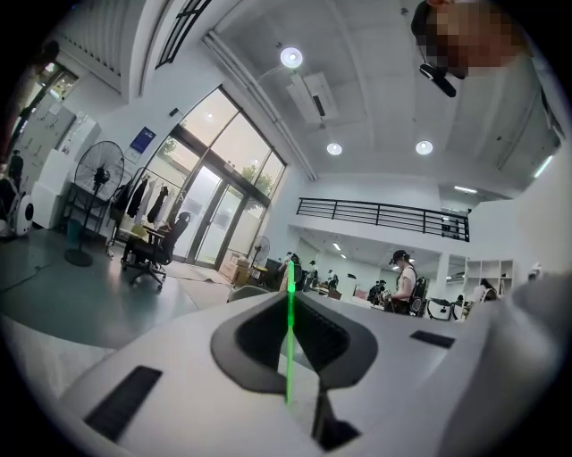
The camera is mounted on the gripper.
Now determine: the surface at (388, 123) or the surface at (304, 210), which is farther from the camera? surface at (304, 210)
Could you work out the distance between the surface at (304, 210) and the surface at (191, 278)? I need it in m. 4.55
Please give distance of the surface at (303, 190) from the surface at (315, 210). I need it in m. 1.21
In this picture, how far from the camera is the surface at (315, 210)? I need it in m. 5.34
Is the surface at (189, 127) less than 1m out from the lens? No.
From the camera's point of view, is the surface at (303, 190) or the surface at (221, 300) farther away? surface at (303, 190)
